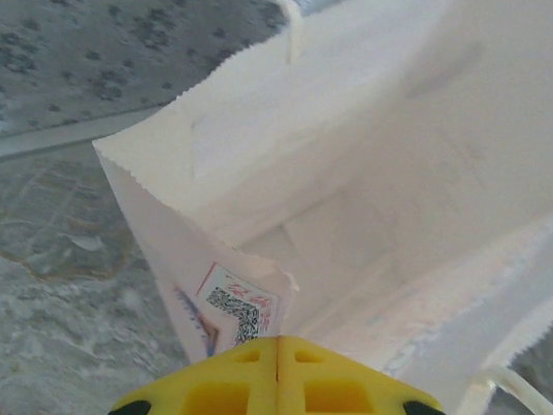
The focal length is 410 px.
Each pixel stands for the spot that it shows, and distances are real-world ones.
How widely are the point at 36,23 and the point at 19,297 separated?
0.238 meters

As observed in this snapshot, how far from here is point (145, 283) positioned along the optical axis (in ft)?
1.250

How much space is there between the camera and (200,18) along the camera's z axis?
35.5 cm

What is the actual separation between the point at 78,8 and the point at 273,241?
0.792ft

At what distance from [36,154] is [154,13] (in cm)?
19.2

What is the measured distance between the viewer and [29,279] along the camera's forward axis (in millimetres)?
370

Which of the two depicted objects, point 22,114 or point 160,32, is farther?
point 22,114

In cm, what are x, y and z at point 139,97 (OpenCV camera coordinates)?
(-14.7, -11.8, 43.2)

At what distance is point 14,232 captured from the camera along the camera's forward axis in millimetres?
381

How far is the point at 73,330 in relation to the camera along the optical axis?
0.361m

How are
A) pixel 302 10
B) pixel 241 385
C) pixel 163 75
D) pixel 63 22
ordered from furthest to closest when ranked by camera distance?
pixel 163 75 → pixel 302 10 → pixel 63 22 → pixel 241 385

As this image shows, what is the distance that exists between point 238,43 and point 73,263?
0.267 meters

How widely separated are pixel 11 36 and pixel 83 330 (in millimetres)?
253

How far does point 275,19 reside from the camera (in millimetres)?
384

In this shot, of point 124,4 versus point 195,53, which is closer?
point 124,4

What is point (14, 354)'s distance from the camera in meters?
0.349

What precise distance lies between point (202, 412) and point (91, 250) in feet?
1.160

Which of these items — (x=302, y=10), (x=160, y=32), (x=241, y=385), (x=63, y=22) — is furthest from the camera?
(x=302, y=10)

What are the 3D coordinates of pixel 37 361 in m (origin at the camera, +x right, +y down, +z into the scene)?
(-0.211, 0.136, 0.350)

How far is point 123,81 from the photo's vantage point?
400 millimetres

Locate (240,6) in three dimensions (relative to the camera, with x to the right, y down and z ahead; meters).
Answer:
(-0.031, -0.177, 0.356)

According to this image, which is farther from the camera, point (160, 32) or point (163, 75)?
point (163, 75)

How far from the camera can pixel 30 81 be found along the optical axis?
362 millimetres
